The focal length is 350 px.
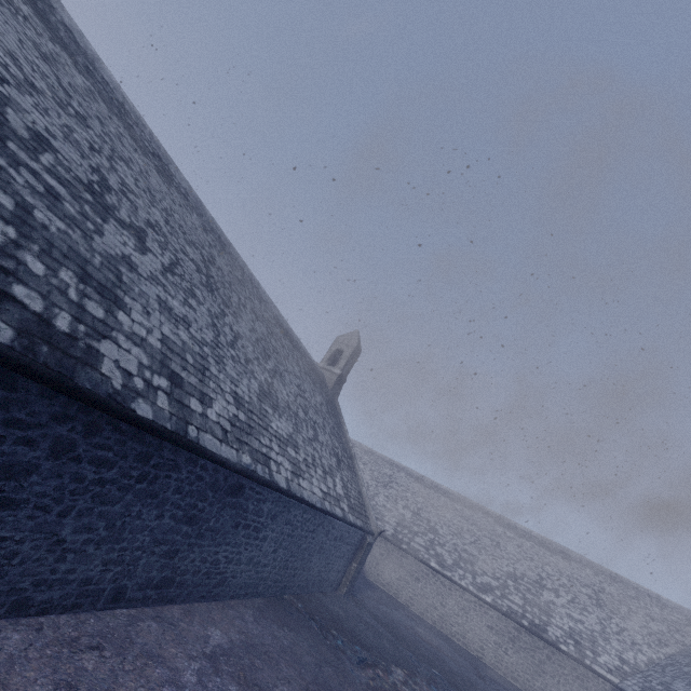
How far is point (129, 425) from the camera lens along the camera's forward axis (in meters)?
5.15

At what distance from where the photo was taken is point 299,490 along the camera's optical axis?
995cm

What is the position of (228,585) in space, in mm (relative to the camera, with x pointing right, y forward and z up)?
(-2874, 8477, -5894)

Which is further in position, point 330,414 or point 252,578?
point 330,414

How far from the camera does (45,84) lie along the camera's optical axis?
20.6 ft

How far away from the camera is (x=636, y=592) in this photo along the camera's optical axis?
79.4 ft

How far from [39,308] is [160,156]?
8104 millimetres

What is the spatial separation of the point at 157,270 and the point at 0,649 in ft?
19.7

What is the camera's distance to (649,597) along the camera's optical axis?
2394 cm

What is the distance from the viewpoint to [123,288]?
582 cm

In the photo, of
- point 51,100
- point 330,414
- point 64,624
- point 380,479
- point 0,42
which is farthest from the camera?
point 380,479

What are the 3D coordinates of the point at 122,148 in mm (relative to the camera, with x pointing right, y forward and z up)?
(-5283, 8188, 4669)

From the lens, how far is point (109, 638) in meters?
5.20

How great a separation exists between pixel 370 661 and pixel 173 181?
15.7m

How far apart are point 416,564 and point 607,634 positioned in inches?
453

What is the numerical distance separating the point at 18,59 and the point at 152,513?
8.01 meters

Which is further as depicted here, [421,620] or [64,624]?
[421,620]

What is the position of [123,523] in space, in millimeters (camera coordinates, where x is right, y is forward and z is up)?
(-3547, 5523, -2839)

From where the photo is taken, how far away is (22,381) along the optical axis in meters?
3.92

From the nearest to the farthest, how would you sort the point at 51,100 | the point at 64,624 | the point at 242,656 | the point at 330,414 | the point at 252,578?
1. the point at 64,624
2. the point at 51,100
3. the point at 242,656
4. the point at 252,578
5. the point at 330,414

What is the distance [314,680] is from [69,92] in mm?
13306

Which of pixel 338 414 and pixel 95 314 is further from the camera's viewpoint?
pixel 338 414

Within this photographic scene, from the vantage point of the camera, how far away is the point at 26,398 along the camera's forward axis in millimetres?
3982
